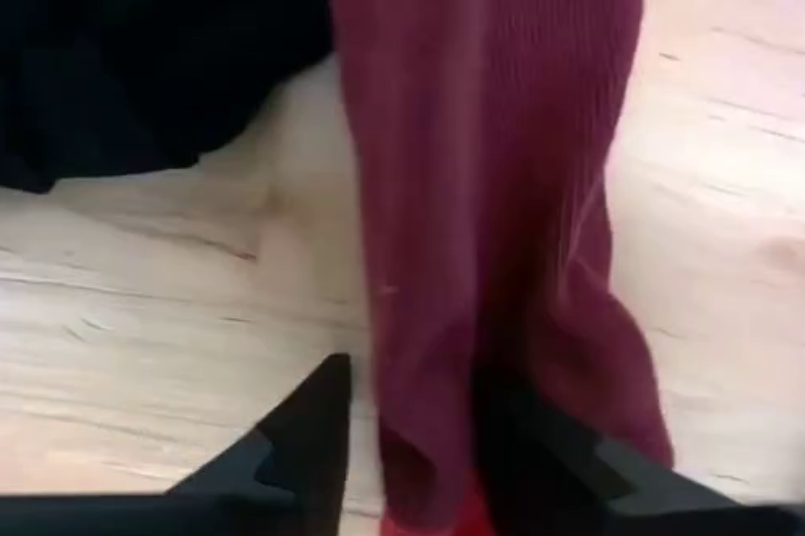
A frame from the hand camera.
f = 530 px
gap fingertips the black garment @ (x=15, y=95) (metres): 0.088
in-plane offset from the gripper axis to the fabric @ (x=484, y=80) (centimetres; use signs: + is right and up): [+1.2, +5.9]
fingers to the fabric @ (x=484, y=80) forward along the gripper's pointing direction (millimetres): 7
